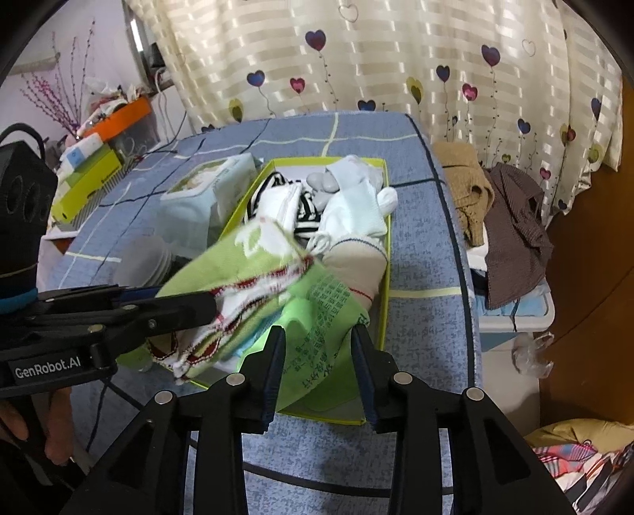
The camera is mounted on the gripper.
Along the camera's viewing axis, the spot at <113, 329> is 70 mm out.
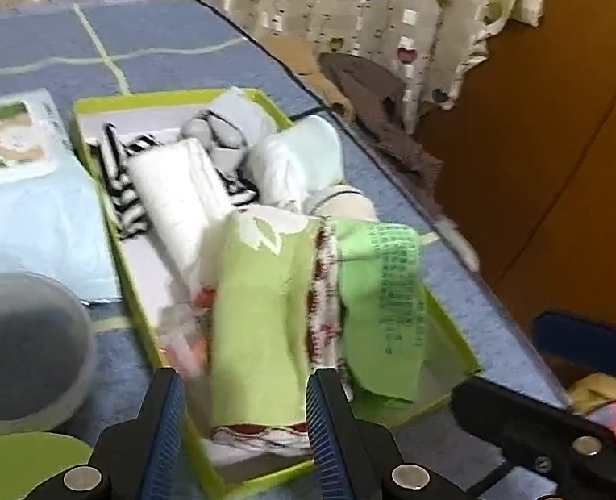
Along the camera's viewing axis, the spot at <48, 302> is 175 mm out.
